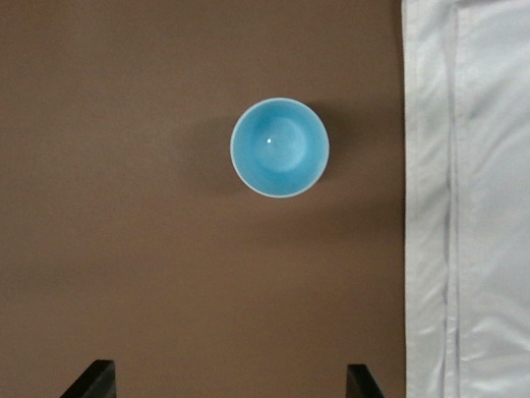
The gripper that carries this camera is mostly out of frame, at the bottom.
The side offset from the fingertips to the blue cup works out to 32 mm to the right.
For the fingertips to be even with the blue cup, the arm must advance 226 mm.
